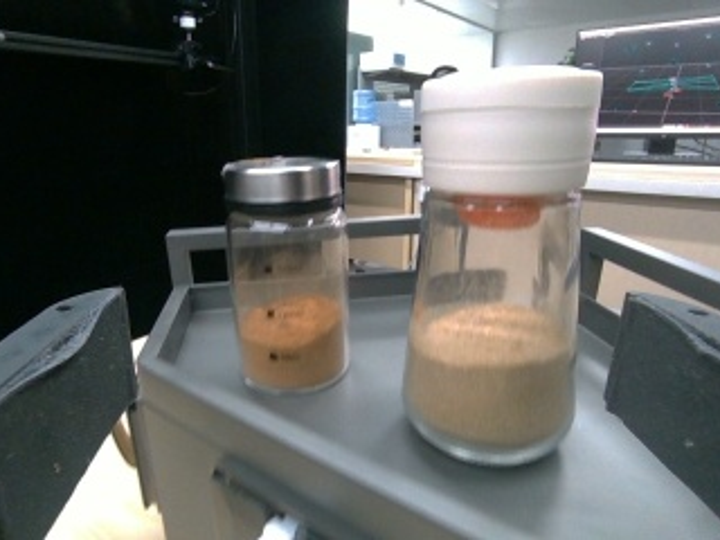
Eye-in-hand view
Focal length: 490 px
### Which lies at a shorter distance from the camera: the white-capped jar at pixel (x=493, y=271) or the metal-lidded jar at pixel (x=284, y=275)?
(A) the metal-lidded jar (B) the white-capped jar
B

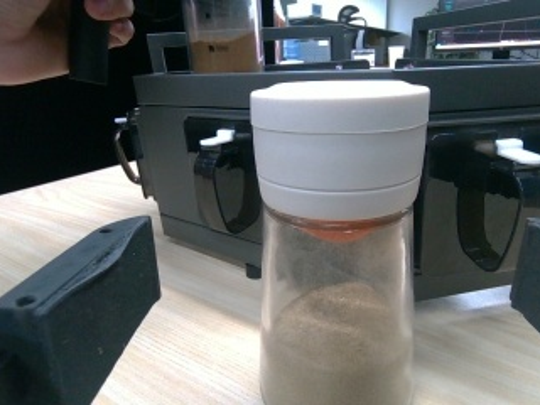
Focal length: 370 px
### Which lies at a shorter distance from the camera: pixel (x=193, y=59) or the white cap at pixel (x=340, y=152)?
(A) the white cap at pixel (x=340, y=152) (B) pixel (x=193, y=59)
A

